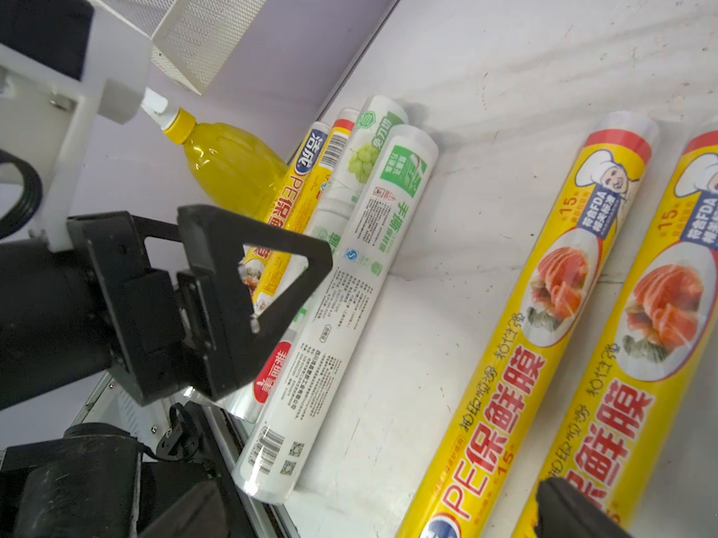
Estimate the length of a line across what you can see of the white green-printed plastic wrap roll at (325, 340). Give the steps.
Actual size: about 30.9 cm
Endpoints: (255, 497), (419, 130)
Apparent size = sqrt((419 - 255)^2 + (497 - 130)^2) = 402 px
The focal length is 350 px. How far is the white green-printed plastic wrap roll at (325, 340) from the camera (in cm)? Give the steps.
Depth = focal length * actual size / apparent size = 350 * 30.9 / 402 = 26.9 cm
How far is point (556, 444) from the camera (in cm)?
18.0
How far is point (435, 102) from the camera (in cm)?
35.7
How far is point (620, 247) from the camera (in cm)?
22.1
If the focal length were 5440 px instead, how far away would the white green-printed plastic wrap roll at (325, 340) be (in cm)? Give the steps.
Depth = focal length * actual size / apparent size = 5440 * 30.9 / 402 = 418.1 cm
